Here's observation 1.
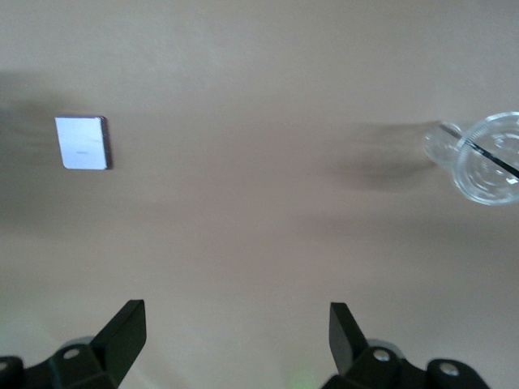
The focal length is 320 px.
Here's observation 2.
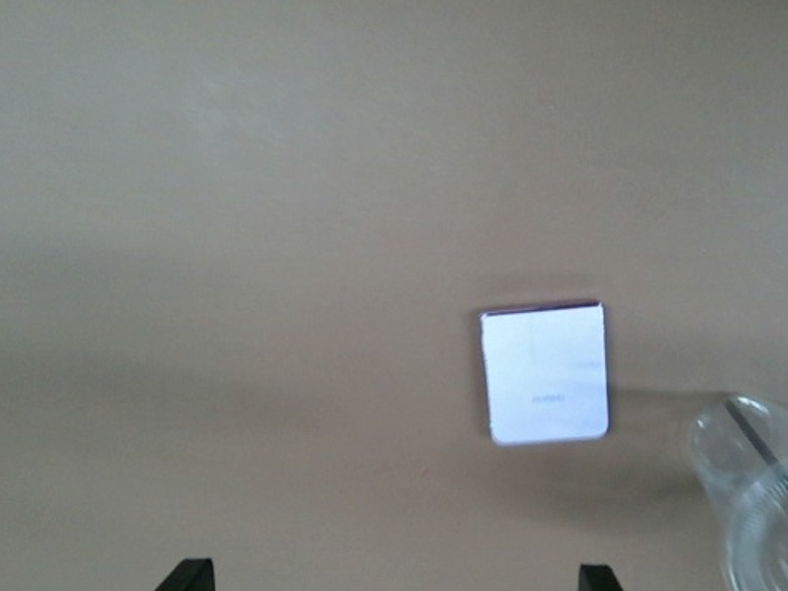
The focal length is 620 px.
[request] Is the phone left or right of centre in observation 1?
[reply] left
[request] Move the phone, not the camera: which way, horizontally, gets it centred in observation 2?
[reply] left
